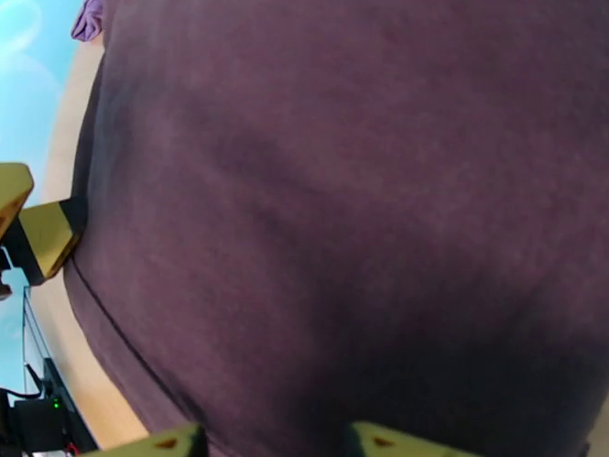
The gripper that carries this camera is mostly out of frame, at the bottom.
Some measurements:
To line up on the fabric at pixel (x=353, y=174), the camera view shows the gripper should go up.
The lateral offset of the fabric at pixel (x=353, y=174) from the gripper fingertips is 1.9cm to the right.
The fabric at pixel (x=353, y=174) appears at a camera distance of 10.1cm.
